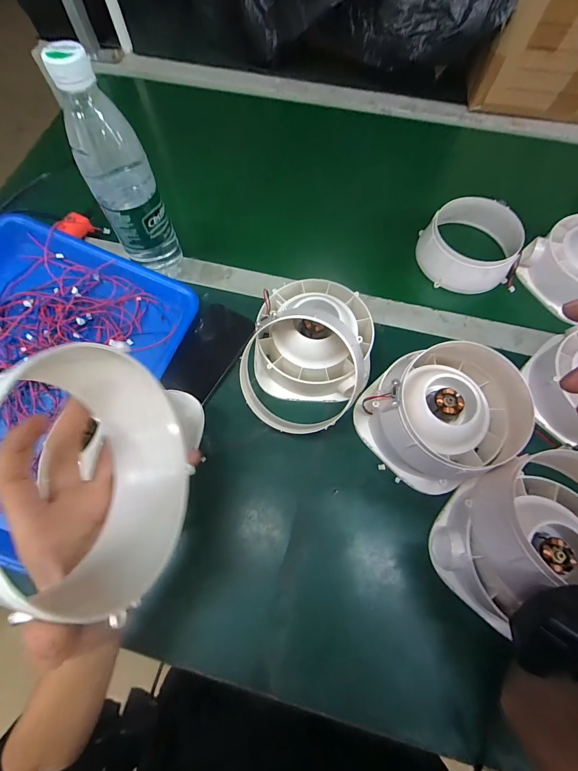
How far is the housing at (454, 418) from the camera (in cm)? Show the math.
Edges: (368, 449), (520, 372)
Physical size ≈ 17.1 cm
Size in pixels = sqrt((520 - 368)^2 + (449 - 372)^2) = 170 px
Focal length ≈ 330 px
Depth = focal length * physical size / size in pixels = 330 * 17.1 / 170 = 33.2 cm
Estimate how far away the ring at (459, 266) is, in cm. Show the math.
Edges: (415, 246), (524, 245)
Physical size ≈ 14.7 cm
Size in pixels = sqrt((524 - 415)^2 + (246 - 245)^2) = 109 px
Depth = focal length * physical size / size in pixels = 330 * 14.7 / 109 = 44.5 cm
